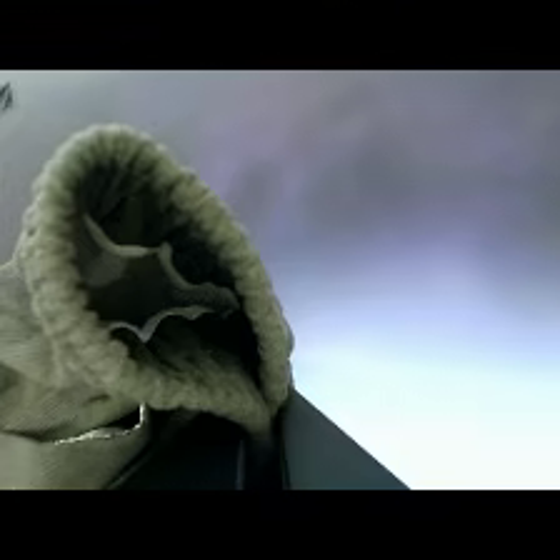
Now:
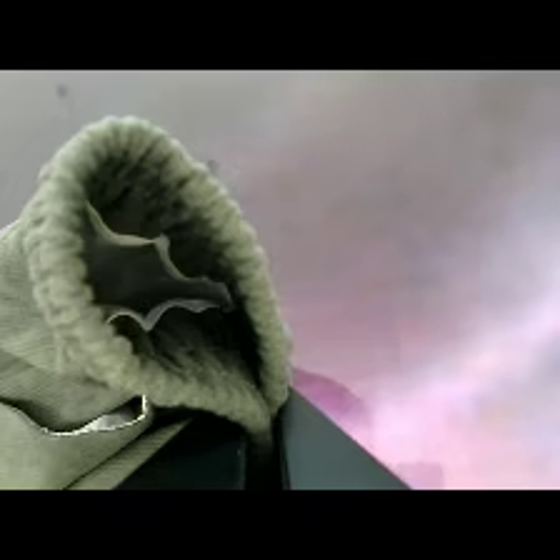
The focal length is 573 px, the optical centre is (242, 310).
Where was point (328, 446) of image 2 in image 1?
on the gripper
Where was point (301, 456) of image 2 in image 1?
moved
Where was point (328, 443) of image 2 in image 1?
on the gripper
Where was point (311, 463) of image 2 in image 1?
moved
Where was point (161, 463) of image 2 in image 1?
on the gripper
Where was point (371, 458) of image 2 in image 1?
on the gripper
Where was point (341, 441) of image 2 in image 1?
on the gripper
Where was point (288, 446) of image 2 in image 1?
on the gripper
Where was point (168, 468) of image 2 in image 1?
on the gripper
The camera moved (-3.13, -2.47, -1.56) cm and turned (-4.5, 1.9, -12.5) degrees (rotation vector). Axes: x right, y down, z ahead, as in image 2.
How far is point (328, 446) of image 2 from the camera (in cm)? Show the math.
In image 1: it moves with the camera, so can't triangulate
Depth by eye ≈ 11.8 cm
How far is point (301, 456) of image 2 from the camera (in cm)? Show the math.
In image 1: it moved, so can't triangulate
Depth by eye ≈ 11.4 cm
